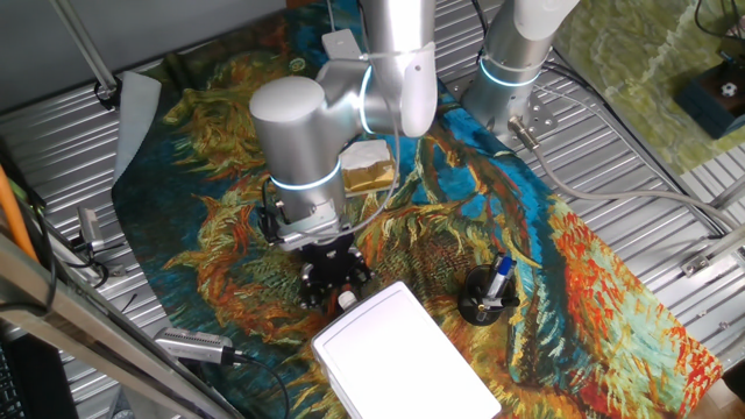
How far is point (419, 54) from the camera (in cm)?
69.2
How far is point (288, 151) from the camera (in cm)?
68.0
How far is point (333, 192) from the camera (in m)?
0.749
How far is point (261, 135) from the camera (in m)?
0.677
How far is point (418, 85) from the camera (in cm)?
69.8
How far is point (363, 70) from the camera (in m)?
0.728
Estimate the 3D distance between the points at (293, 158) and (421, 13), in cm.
24.5
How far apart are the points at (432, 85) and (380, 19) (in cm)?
11.3
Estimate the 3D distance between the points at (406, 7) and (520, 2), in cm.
32.0
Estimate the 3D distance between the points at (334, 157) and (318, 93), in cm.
10.1
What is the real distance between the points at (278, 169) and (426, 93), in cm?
22.0
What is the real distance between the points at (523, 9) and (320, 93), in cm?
44.1
